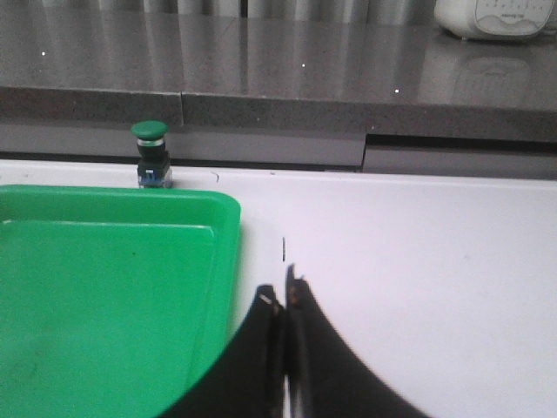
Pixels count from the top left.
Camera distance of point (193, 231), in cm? Depth: 42 cm.
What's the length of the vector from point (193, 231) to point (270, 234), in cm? approx 8 cm
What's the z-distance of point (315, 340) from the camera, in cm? I'd estimate 8 cm.
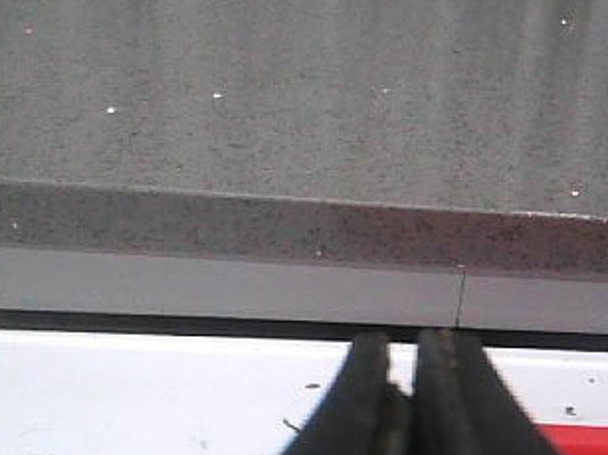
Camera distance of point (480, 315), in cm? Depth: 60 cm.
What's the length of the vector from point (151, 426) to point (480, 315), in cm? approx 20 cm
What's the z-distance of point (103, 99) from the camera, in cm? I'd estimate 67 cm.
